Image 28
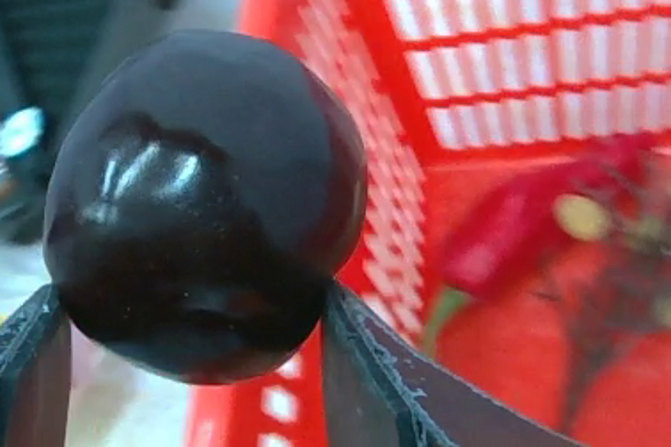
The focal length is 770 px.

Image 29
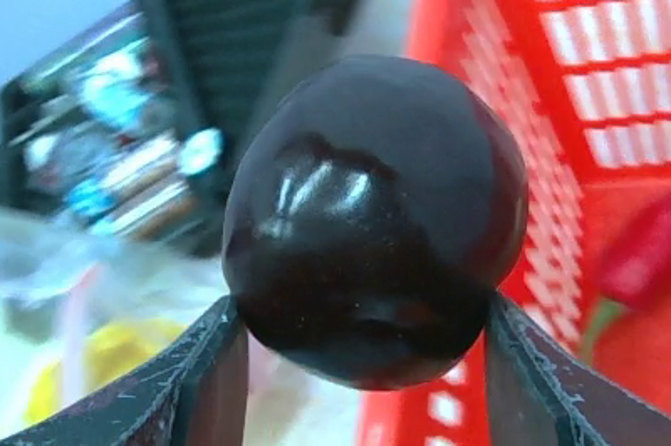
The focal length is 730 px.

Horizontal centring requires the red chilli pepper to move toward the left.
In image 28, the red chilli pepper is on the right.
